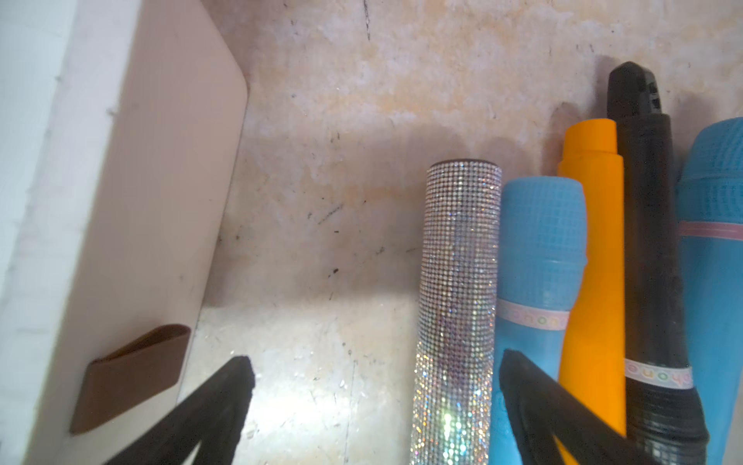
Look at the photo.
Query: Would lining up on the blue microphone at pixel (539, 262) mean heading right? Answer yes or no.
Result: yes
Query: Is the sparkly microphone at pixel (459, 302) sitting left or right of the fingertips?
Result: right
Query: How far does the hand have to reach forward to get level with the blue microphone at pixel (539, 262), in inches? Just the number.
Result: 1.8
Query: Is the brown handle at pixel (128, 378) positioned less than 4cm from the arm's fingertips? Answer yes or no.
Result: no
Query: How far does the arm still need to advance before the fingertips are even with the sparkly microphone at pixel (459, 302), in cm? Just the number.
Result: 3.6
